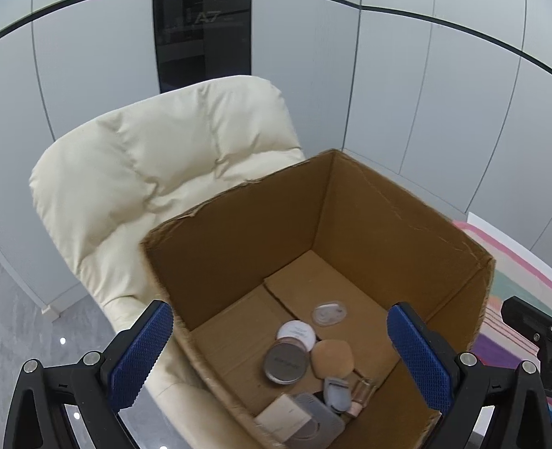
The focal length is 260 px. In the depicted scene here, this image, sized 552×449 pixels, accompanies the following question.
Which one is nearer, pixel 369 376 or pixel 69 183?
pixel 69 183

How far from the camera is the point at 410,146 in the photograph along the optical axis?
1247 mm

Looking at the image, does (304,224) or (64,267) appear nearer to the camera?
(304,224)

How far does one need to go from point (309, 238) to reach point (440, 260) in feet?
0.774

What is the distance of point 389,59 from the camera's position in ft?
3.512

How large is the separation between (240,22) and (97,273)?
91.0 cm

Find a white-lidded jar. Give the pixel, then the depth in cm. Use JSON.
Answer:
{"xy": [296, 334], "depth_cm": 34.9}

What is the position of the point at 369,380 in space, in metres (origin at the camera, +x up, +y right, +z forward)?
(-0.228, 0.136, 0.307)

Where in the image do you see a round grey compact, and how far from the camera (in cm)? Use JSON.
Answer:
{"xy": [286, 364], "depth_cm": 27.7}

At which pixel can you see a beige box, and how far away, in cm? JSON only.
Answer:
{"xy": [283, 414], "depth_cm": 21.5}

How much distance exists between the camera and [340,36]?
1.046 metres

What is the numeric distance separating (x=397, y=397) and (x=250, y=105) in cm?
51.9

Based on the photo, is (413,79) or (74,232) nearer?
(74,232)

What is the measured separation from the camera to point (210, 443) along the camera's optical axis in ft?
0.549

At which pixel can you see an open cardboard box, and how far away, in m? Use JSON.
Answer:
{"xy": [398, 215], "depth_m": 0.321}

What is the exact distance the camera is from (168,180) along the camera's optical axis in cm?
40.6

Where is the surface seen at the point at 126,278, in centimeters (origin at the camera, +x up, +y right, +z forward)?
(-7.4, -20.9, 30.8)

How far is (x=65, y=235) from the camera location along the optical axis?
257 mm

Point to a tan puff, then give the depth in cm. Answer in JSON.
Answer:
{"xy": [333, 358], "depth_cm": 32.2}

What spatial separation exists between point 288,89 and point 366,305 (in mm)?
995

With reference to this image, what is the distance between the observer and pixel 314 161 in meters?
0.337

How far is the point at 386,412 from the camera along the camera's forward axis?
0.650 feet

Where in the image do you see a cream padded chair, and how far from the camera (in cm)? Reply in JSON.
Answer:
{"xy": [147, 165], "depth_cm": 37.2}
